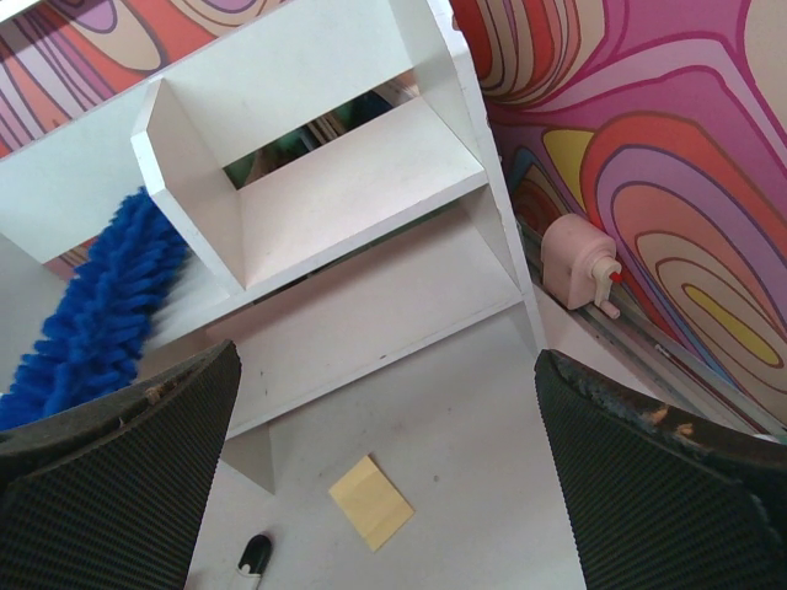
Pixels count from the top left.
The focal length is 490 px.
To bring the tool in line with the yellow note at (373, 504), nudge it left.
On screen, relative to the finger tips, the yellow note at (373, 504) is lower.
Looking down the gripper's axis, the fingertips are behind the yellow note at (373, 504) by 6.3 cm.
